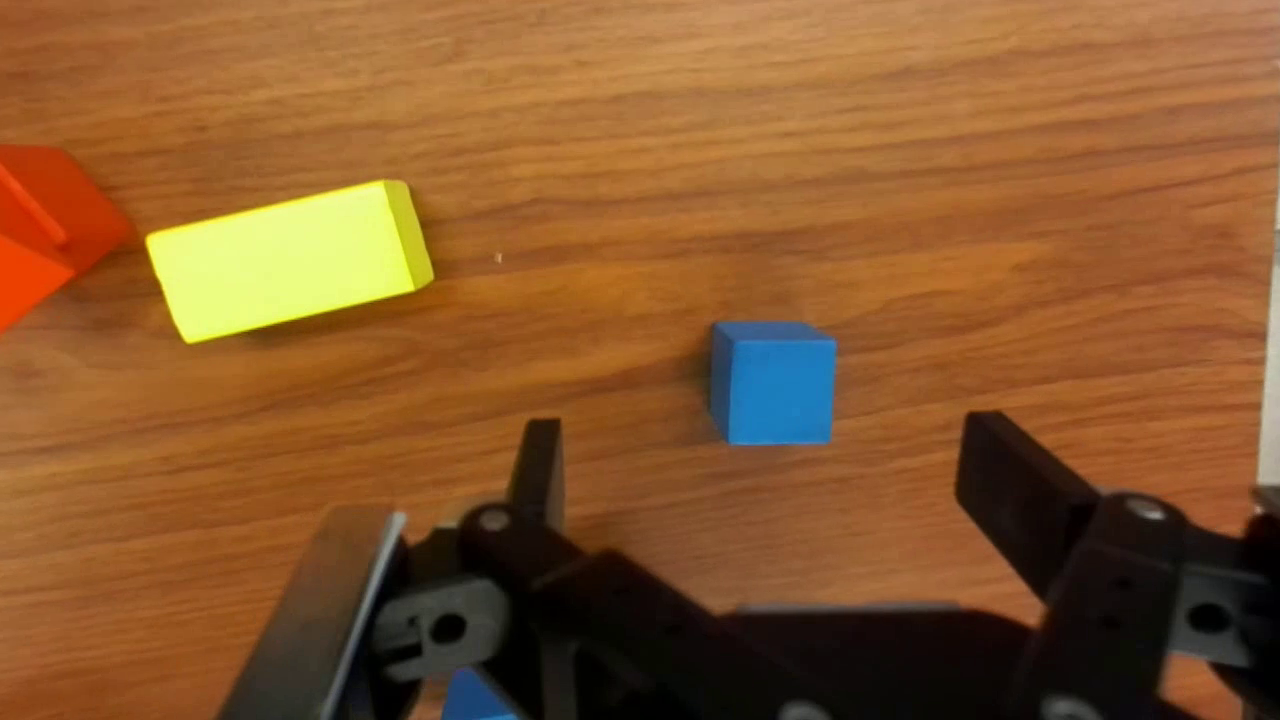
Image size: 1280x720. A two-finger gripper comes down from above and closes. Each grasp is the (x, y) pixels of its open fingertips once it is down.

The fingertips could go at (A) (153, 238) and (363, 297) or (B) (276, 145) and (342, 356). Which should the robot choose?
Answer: B

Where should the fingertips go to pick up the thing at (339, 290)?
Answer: [[284, 161], [343, 341]]

